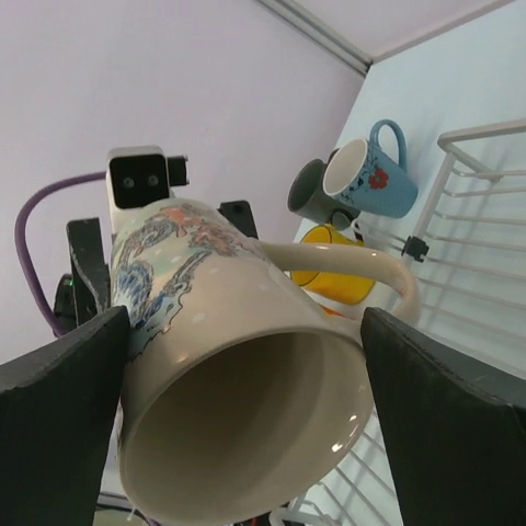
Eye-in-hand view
(1) Gust hitting the blue cup on its centre-facing side: would it move right or left in the photo?
Solution: Right.
(2) Would nudging the blue cup a little to the right in the camera's view make the gap between the blue cup and the gripper larger or smaller?
Solution: Larger.
